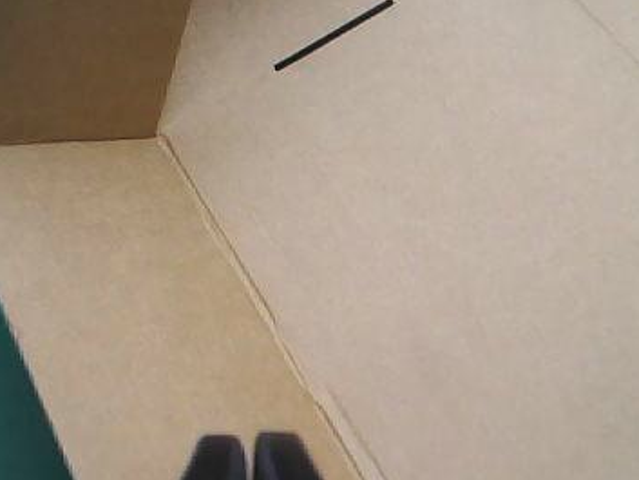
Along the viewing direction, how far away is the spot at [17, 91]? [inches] 12.6 in
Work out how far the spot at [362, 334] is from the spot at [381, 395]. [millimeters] 24 mm
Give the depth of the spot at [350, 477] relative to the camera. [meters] 0.314 m
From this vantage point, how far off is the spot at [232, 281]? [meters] 0.349 m
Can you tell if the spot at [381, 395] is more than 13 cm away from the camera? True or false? True
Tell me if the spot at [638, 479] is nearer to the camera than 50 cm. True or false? True
